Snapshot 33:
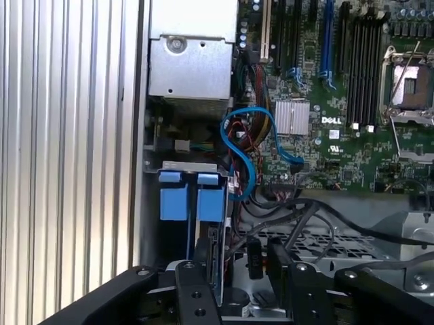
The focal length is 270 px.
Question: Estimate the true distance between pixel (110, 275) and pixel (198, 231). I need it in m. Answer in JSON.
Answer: {"result_m": 0.215}

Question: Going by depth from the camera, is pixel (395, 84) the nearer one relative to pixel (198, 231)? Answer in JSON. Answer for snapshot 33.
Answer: {"result": false}

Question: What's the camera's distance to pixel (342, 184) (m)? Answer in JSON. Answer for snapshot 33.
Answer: {"result_m": 0.359}

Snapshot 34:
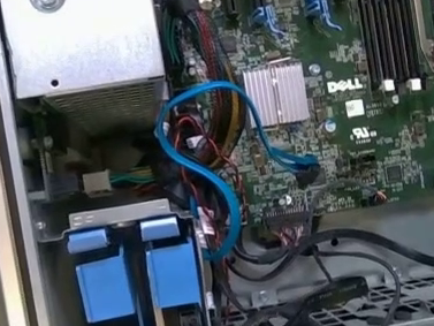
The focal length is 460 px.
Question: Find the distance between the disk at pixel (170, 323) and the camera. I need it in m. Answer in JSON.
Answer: {"result_m": 0.198}

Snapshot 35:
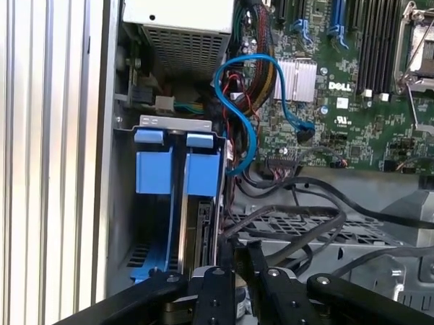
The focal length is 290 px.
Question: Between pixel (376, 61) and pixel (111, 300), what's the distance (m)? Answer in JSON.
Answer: {"result_m": 0.354}

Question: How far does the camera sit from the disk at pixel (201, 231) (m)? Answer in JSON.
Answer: {"result_m": 0.188}

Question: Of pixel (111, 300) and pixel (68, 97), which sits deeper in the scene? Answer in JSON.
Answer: {"result": "pixel (68, 97)"}

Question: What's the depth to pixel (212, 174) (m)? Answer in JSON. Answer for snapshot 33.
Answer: {"result_m": 0.218}

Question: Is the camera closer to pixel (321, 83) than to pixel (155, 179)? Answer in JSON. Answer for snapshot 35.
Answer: {"result": false}

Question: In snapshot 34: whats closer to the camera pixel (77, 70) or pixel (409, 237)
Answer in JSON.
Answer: {"result": "pixel (77, 70)"}

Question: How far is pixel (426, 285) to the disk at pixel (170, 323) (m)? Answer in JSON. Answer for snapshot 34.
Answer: {"result_m": 0.222}

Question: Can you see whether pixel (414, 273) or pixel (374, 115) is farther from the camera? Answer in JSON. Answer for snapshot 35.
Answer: {"result": "pixel (374, 115)"}

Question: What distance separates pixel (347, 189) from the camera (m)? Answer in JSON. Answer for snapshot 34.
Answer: {"result_m": 0.354}

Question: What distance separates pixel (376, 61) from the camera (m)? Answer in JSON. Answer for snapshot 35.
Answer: {"result_m": 0.322}

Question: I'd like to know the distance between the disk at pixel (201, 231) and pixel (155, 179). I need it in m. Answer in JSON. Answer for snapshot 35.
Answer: {"result_m": 0.046}

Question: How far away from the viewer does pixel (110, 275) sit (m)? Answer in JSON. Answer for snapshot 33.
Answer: {"result_m": 0.367}

